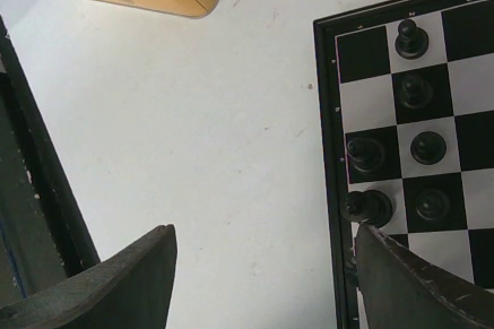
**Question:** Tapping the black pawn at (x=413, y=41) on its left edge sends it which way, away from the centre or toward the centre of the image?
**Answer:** Away from the centre.

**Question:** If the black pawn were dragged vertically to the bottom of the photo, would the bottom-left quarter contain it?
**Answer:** No.

